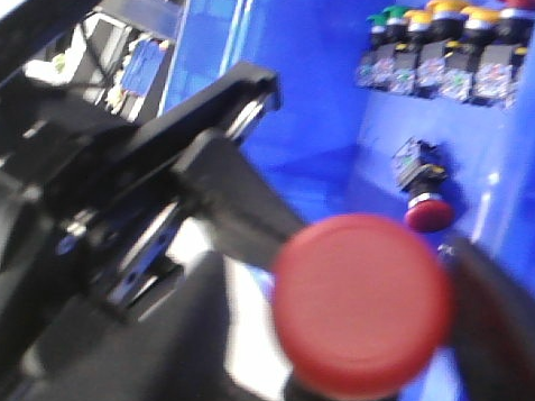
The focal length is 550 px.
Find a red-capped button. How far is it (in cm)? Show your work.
Position in the image: (431, 216)
Edge pixels: (405, 215), (454, 215)
Size in pixels = 454 − 405 = 49 px
True size ≈ 3.9 cm
Distance from the camera = focal length × true size / size in pixels = 550 × 3.9 / 49 = 43.8 cm
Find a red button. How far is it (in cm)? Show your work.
Position in the image: (363, 297)
Edge pixels: (333, 218), (391, 393)
Size in pixels = √((391 − 333)² + (393 − 218)²) = 184 px
True size ≈ 3.3 cm
Distance from the camera = focal length × true size / size in pixels = 550 × 3.3 / 184 = 9.9 cm
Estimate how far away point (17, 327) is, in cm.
14.8
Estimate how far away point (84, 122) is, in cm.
16.9
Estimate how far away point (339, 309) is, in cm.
10.0
